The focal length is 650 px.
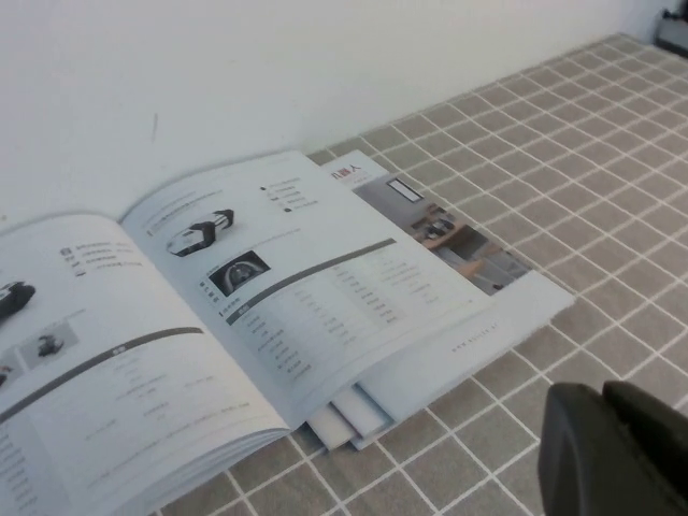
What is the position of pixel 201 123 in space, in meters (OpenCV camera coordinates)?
(-0.127, -0.132, 0.597)

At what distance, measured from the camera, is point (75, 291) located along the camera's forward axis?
52.0 cm

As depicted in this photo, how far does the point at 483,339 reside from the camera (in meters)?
0.52

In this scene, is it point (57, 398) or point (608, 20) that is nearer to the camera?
point (57, 398)

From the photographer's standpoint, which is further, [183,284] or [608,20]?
[608,20]

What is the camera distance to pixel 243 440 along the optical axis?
0.43m

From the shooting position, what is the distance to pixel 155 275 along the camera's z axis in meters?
0.56

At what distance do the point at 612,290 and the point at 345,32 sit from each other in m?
0.35

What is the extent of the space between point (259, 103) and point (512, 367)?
1.109 feet

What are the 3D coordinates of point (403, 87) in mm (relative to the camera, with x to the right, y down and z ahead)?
(74, -208, 754)

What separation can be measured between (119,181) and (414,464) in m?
0.35

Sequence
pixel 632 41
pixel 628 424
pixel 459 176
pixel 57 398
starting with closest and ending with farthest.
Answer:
pixel 628 424 → pixel 57 398 → pixel 459 176 → pixel 632 41

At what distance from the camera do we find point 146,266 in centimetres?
56.7

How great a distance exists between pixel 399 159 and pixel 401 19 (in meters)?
0.15

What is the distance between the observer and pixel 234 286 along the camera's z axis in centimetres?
55.1

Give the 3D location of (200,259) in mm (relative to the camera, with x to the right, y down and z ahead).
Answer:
(-124, -6, 578)

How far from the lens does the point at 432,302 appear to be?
1.794 feet

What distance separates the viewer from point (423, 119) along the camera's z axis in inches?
31.43

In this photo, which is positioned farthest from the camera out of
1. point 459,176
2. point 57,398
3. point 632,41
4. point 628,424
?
point 632,41

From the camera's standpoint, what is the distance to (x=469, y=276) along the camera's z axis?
578 millimetres

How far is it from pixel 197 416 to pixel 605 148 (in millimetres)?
574

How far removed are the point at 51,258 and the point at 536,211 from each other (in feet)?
1.52
